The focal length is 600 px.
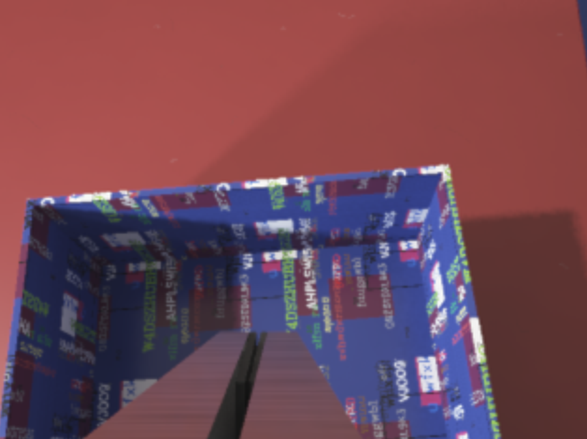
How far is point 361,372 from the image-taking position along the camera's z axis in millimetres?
307

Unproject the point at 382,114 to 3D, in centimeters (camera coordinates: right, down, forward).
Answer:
(5.5, -6.5, 36.8)

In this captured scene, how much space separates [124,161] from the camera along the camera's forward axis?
0.365 meters

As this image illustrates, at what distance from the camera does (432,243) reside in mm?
289

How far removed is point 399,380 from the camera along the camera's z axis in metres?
0.305

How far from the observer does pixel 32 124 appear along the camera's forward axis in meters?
0.379

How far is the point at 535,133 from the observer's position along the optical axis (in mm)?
358

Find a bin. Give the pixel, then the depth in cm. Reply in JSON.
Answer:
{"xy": [279, 271], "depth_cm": 33.0}

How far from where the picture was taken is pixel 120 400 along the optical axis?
309 millimetres

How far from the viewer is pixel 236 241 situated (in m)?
0.316
